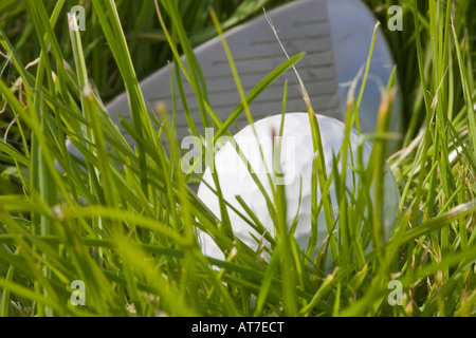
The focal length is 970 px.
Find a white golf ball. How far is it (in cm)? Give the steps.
Position in the image: (291, 176)
Opposite edges: (200, 198), (386, 166)
Apparent span = sqrt((386 - 200)**2 + (198 - 166)**2) = 189 px
Real span ~ 4.0 cm
Distance from the camera = focal length * real span / apparent span = 970 * 4.0 / 189 = 20.5 cm
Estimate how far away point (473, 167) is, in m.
0.21
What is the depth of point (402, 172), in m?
0.27
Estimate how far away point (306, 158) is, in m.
0.21
